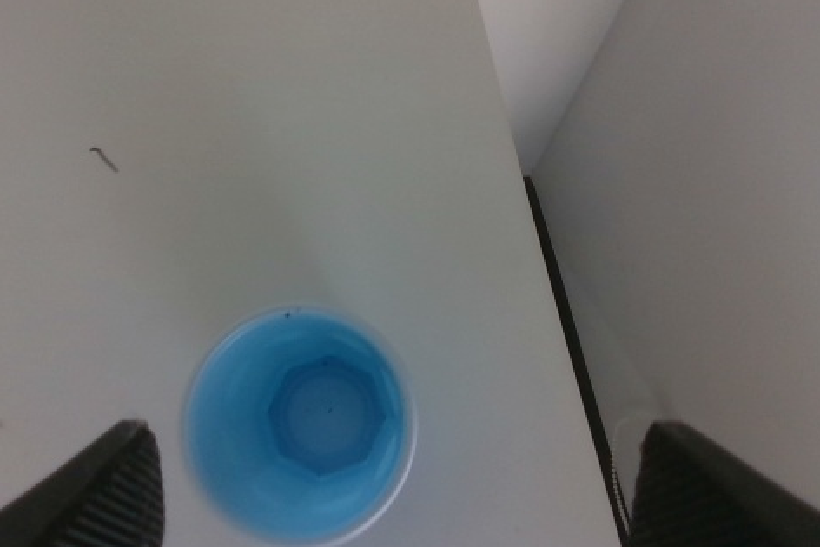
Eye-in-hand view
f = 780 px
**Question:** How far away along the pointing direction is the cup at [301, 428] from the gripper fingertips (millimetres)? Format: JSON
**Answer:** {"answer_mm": 169}

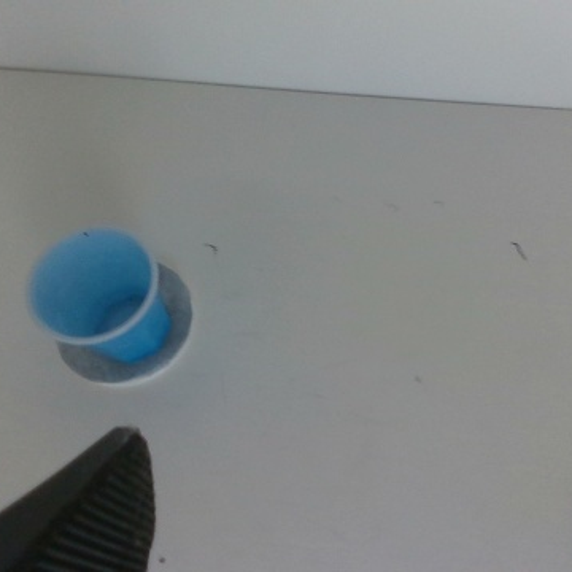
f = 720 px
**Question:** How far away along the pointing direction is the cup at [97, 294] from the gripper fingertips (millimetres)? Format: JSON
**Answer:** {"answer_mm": 318}

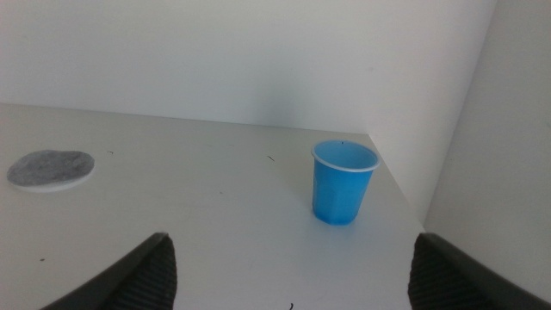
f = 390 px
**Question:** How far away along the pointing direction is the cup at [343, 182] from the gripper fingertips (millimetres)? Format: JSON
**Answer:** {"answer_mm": 251}

